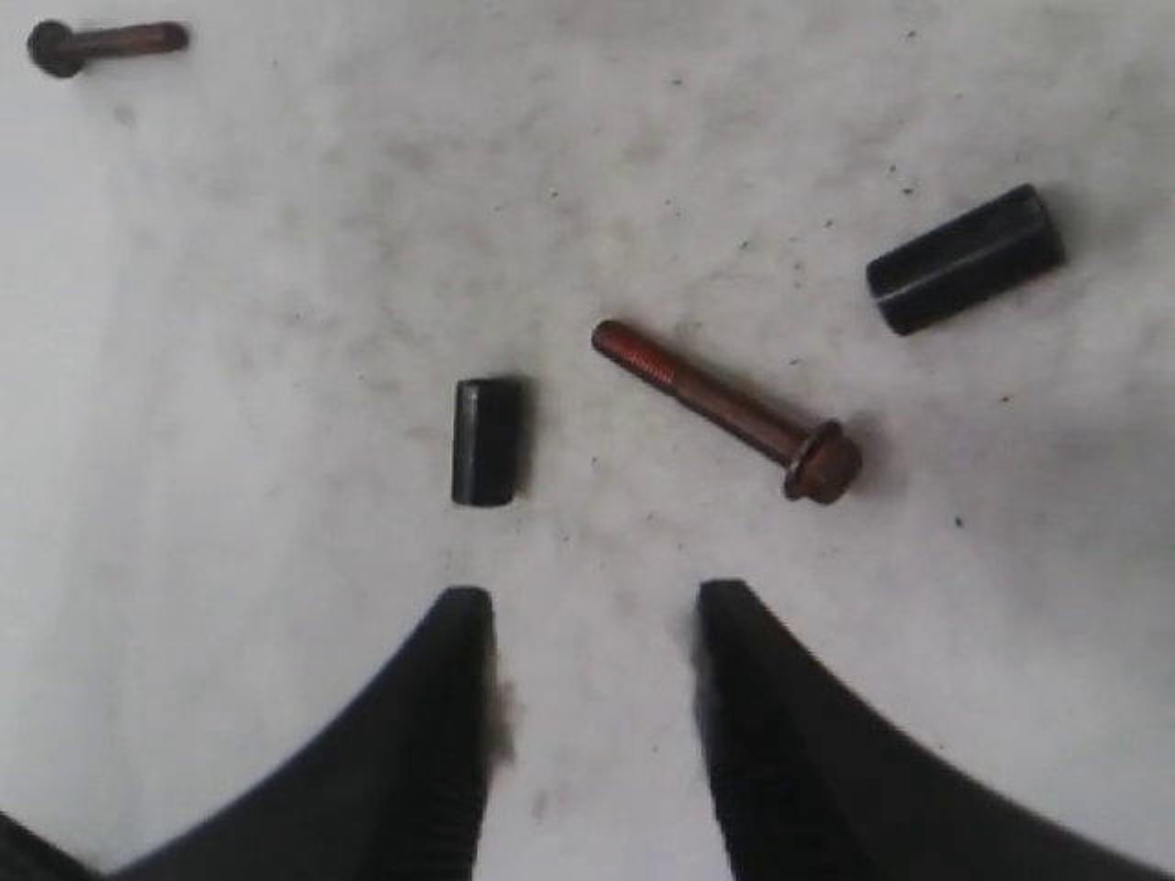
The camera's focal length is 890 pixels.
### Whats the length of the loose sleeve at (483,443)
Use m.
It's 0.036 m long.

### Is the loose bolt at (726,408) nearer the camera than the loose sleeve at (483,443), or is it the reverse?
The loose bolt, by the look of it.

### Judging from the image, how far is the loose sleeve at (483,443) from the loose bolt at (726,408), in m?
~0.072 m

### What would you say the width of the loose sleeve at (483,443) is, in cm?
Just about 1.9 cm.

